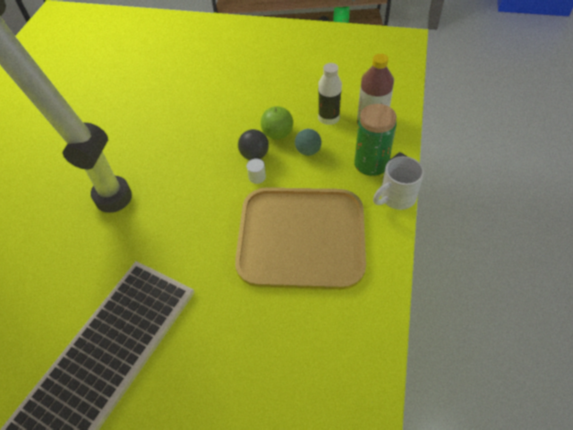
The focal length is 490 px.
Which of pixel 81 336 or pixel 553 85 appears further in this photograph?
pixel 553 85

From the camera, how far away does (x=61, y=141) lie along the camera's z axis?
110.3 centimetres

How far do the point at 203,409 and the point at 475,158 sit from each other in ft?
4.863

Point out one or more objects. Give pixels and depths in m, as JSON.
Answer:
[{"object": "mug", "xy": [397, 191], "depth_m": 0.912}, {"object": "tray", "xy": [302, 238], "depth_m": 0.920}, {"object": "bottle", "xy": [376, 84], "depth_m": 0.981}, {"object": "ball", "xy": [308, 141], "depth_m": 1.003}]

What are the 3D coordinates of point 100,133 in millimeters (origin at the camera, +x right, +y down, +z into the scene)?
(-334, -146, 869)

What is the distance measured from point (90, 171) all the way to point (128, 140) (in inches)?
8.71

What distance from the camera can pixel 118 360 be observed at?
0.781 m

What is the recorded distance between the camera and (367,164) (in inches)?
38.34

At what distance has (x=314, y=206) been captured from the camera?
3.159 feet

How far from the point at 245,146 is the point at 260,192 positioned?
0.101 metres

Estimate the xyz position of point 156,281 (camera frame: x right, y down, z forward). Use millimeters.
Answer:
(-232, 119, 862)

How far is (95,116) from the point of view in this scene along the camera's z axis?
1.150 meters

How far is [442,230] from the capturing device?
1666mm

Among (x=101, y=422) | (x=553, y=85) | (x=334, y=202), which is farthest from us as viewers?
(x=553, y=85)

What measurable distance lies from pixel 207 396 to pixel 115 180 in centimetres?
45.4

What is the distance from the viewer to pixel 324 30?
1312mm

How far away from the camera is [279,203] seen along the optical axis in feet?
3.184

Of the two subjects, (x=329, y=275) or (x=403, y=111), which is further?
(x=403, y=111)
